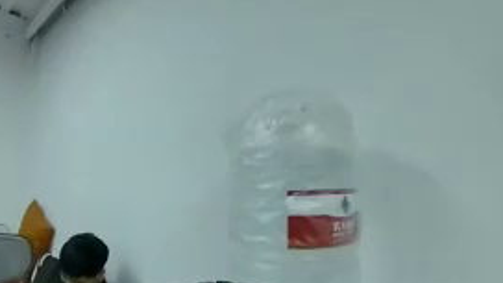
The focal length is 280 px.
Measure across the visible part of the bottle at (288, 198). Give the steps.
True span: about 24.0 cm
Endpoints: (228, 198), (357, 198)
Apparent span = 357 - 228 = 129 px
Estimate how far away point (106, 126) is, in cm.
140.1
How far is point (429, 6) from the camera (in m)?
0.561
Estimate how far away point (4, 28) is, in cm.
236.3
